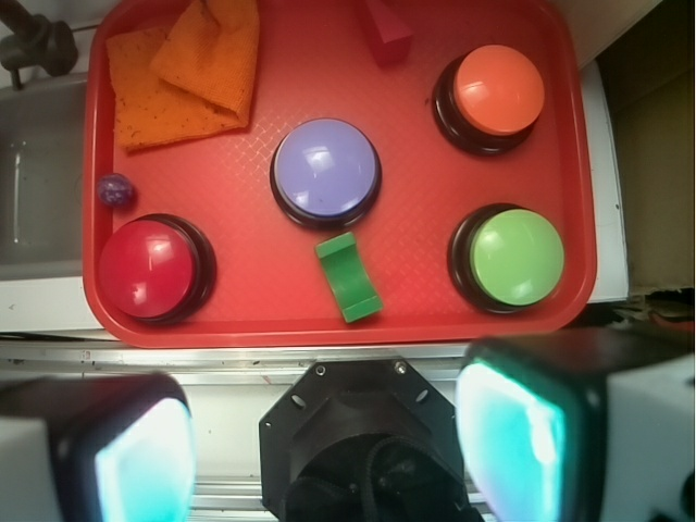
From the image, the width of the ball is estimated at 0.027 meters.
